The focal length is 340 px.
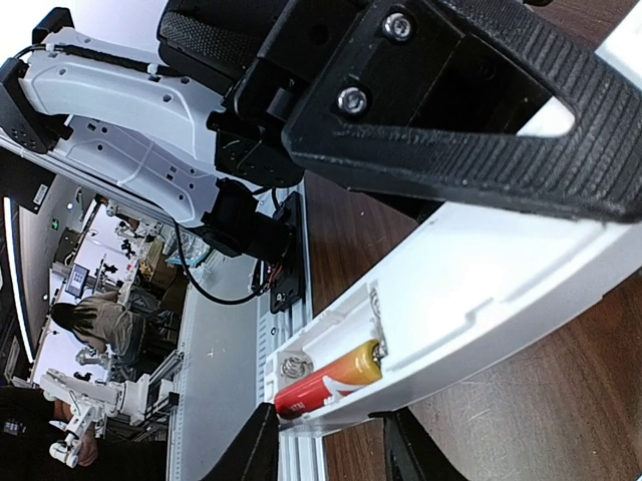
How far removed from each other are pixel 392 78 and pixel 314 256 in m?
0.371

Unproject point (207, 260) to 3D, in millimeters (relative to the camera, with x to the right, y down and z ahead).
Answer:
(-308, 56, 847)

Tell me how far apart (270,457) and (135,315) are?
2889 millimetres

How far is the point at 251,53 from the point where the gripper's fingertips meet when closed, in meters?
0.151

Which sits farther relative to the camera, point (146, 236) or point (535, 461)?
point (146, 236)

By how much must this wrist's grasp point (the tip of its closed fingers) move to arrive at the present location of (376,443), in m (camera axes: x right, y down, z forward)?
(0.040, 0.114, 0.151)

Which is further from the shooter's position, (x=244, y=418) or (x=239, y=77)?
(x=244, y=418)

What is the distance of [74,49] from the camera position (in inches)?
7.00

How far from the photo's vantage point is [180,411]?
63.8 cm

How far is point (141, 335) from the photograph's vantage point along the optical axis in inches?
93.60

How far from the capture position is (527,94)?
0.080 meters

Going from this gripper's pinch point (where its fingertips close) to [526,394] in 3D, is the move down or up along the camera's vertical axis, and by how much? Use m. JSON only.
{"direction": "down", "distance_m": 0.042}

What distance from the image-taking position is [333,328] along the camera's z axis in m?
0.088

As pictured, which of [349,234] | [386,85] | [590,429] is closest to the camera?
[386,85]

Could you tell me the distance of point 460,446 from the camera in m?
0.188

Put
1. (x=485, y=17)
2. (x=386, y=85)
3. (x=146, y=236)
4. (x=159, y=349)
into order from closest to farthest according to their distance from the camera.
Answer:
(x=485, y=17) → (x=386, y=85) → (x=159, y=349) → (x=146, y=236)

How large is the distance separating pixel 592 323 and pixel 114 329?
289.8 cm

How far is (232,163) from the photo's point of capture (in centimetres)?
22.6

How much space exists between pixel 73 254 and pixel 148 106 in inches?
150.47

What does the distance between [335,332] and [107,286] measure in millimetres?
3778

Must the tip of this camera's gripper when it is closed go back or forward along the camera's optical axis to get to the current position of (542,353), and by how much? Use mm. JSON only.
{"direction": "forward", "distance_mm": 82}

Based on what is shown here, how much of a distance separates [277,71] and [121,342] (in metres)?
2.843

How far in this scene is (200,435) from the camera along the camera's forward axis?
20.06 inches

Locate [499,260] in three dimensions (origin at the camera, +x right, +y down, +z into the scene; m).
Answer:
(0.027, 0.003, 0.049)

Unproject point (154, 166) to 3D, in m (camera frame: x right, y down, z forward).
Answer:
(-0.180, -0.075, 0.324)

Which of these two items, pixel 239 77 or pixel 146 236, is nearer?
pixel 239 77

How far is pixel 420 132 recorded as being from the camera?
58 millimetres
